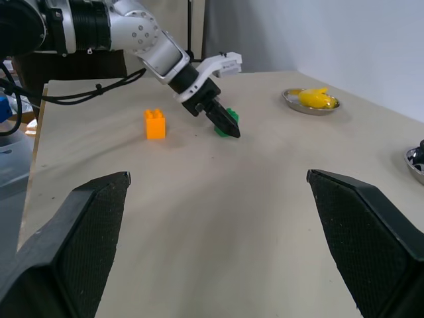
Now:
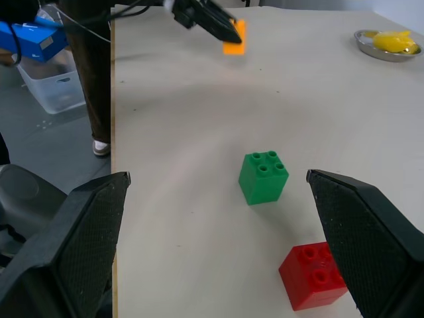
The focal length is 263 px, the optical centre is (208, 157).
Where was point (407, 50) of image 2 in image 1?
[328, 104]
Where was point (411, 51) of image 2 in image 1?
[331, 105]
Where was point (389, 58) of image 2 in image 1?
[315, 113]
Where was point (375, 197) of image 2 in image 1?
on the gripper
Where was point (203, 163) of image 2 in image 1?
[126, 255]
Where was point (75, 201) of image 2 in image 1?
on the gripper
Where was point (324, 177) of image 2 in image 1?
on the gripper
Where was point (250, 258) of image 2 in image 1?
out of view
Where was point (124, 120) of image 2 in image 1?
[38, 213]
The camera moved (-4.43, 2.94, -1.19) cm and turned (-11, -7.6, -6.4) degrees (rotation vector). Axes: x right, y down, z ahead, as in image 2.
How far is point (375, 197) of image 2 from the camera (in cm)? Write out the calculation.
Match in image 1: it moves with the camera, so can't triangulate
Depth by eye ≈ 7.2 cm
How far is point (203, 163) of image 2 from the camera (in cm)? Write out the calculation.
Match in image 1: (126, 255)
Lens distortion: small
With the camera's turn undone = (126, 255) rotated by (11, 7.6, 6.4) degrees = (159, 192)
Disparity in x = 159 - 203 = -44 px
Pixels from centre = 159 - 208 = -49 px
Depth = (focal length × move right - pixels from centre × move ahead) / disparity = (263 × (-4.43) - (-49) × (-1.19)) / (-44) = (-1165.09 - 58.31) / (-44) = -1223.4 / (-44) = 27.8 cm
